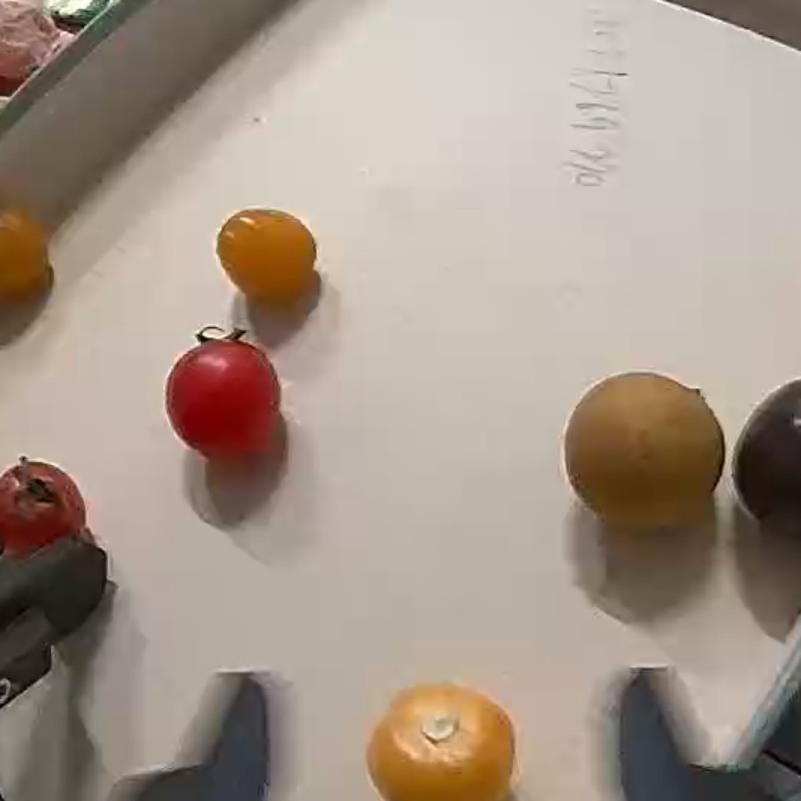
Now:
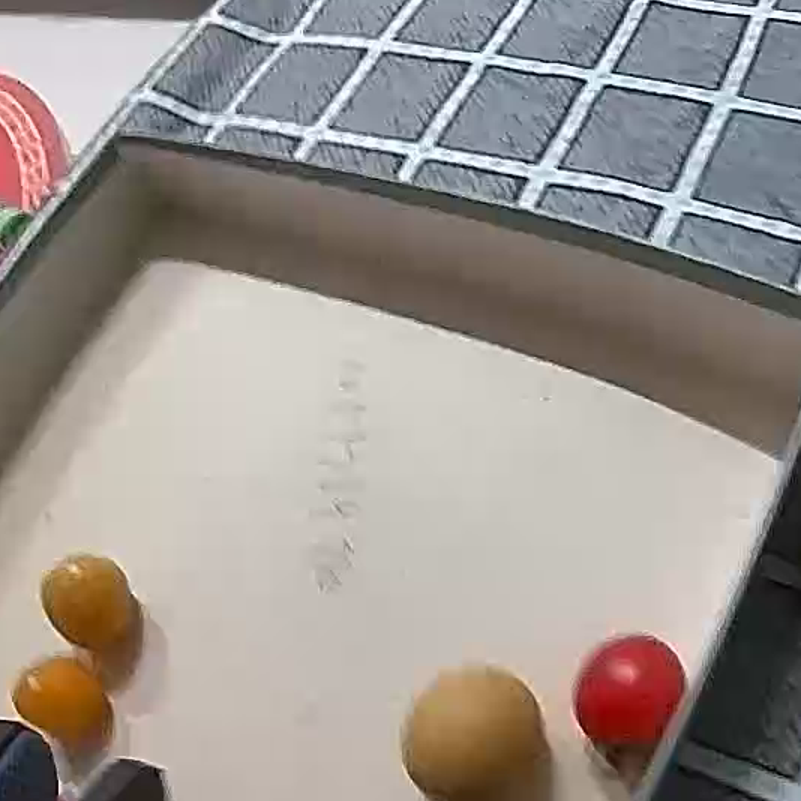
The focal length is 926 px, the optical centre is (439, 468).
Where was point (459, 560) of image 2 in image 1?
[725, 180]
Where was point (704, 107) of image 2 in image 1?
out of view
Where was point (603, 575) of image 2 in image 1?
out of view
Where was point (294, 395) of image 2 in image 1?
[548, 39]
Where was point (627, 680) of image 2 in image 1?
out of view
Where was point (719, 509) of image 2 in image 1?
out of view
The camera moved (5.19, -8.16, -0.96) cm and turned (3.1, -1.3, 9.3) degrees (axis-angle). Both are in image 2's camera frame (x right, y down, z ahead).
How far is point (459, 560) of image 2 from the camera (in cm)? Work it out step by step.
Match in image 1: (725, 180)
Lens distortion: too large to triangulate
Depth ≈ 19.9 cm
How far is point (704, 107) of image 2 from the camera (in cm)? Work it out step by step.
Match in image 1: out of view, so can't triangulate
Depth ≈ 23.9 cm
